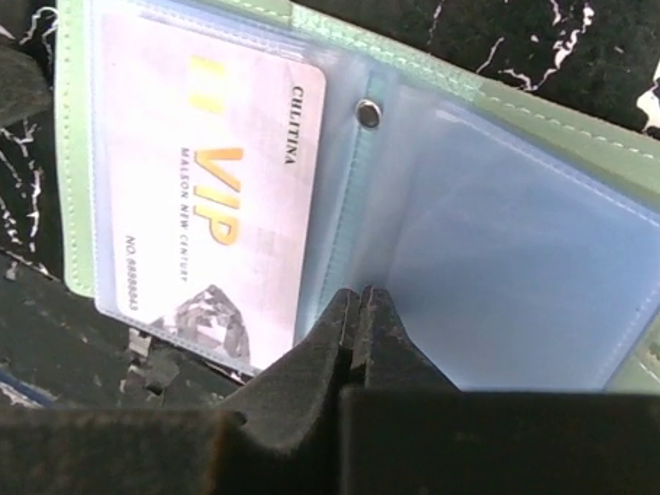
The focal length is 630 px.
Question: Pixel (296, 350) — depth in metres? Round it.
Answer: 0.10m

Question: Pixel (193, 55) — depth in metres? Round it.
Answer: 0.14m

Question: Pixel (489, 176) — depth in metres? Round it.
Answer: 0.13m

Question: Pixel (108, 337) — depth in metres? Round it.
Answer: 0.22m

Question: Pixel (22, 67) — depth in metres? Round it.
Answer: 0.15m

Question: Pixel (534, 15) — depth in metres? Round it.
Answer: 0.11m

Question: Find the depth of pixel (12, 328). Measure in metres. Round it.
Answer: 0.25m

